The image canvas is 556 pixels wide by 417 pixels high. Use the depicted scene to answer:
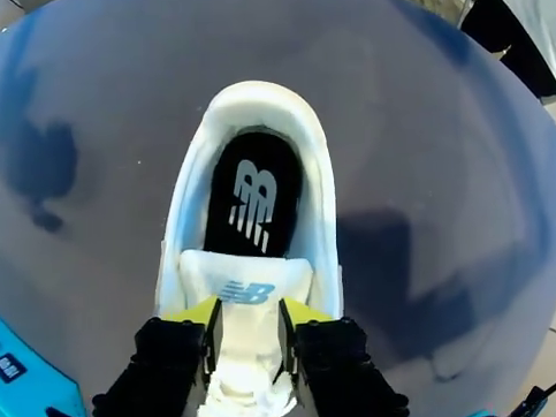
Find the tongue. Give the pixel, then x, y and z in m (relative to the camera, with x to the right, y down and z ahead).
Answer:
(244, 283), at (-0.015, 0.035, 0.109)

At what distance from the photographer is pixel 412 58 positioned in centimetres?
21.3

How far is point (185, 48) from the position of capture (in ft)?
0.657

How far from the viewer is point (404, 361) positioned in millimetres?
213

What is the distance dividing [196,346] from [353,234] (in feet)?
0.559

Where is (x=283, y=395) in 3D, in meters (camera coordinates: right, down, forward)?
(0.008, 0.125, 0.128)

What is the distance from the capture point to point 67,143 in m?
0.193

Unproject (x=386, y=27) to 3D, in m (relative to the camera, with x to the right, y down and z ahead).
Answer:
(0.138, -0.214, 0.211)

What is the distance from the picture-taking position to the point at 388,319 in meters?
0.211

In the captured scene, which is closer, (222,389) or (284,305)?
(284,305)

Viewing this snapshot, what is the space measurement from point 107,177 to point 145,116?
0.236ft

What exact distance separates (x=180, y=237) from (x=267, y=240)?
0.060 meters

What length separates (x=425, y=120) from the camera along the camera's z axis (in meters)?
0.213

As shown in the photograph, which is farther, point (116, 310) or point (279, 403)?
point (116, 310)

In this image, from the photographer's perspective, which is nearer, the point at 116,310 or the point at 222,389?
the point at 222,389

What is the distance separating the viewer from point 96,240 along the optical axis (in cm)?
19.6

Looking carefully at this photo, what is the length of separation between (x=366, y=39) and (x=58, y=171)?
0.382 m

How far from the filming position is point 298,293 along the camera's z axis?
11.5 cm
